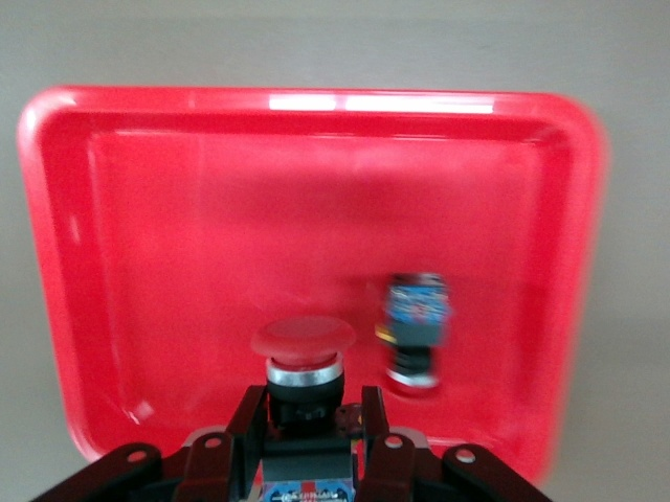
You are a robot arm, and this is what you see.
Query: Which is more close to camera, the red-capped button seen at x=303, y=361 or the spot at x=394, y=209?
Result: The red-capped button seen at x=303, y=361
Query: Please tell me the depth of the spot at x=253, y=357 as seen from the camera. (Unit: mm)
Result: About 291 mm
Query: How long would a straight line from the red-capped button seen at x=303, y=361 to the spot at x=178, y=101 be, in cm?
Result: About 16.3 cm
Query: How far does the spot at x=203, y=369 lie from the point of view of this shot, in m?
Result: About 0.297 m
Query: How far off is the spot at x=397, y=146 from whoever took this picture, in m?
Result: About 0.247 m
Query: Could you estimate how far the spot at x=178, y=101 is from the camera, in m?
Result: About 0.219 m
